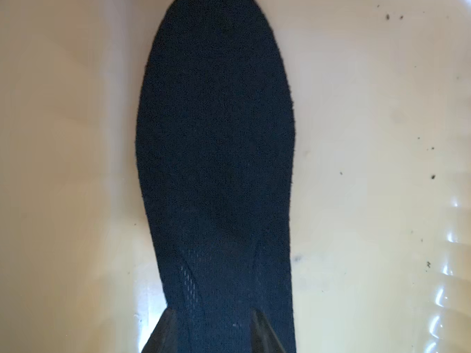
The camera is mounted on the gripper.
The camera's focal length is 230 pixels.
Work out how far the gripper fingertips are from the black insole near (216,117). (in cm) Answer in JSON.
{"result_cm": 8.2}
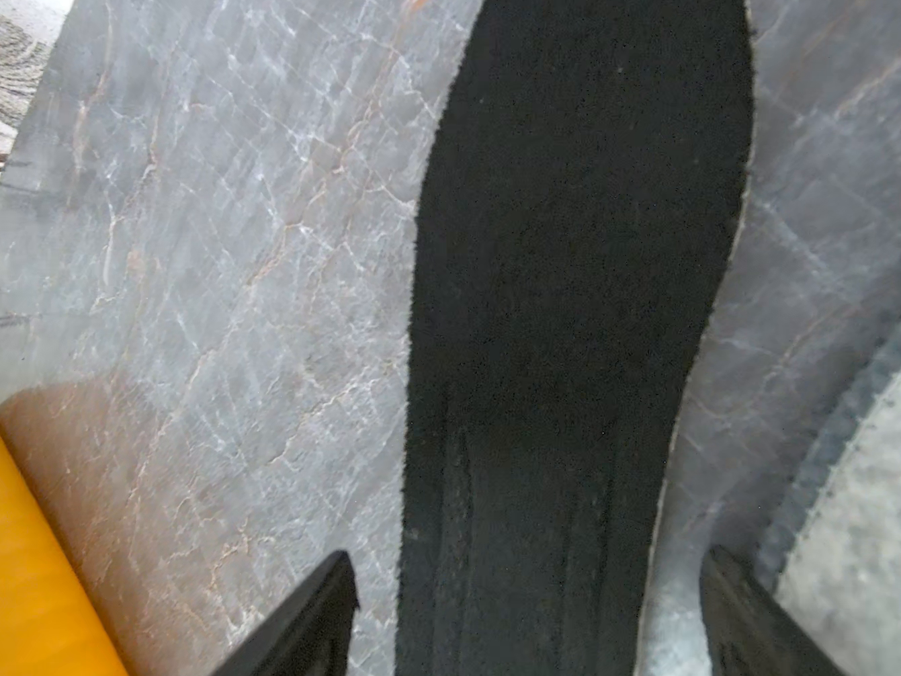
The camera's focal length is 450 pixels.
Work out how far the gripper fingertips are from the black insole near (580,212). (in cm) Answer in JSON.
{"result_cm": 7.5}
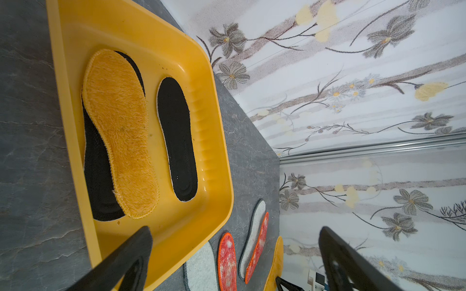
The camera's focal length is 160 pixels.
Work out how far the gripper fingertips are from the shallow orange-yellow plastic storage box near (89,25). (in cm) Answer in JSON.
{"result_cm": 31.0}
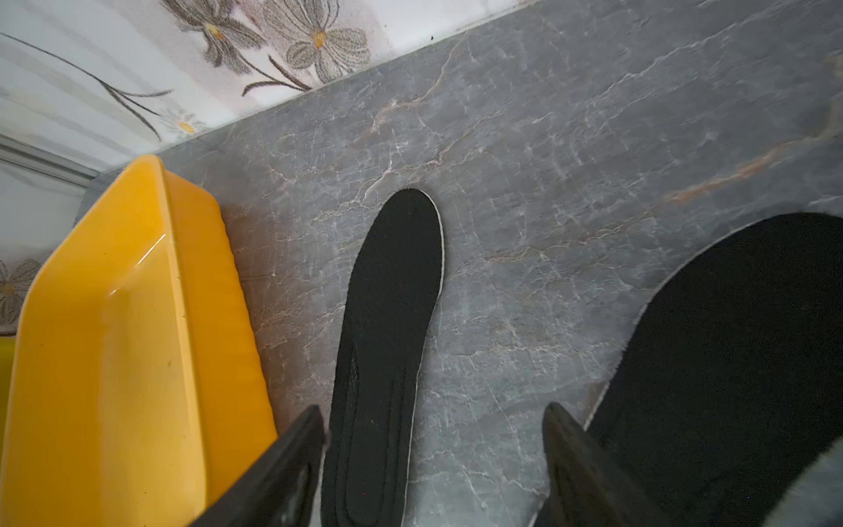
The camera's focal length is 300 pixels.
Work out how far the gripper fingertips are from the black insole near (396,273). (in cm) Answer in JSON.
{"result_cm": 13.9}
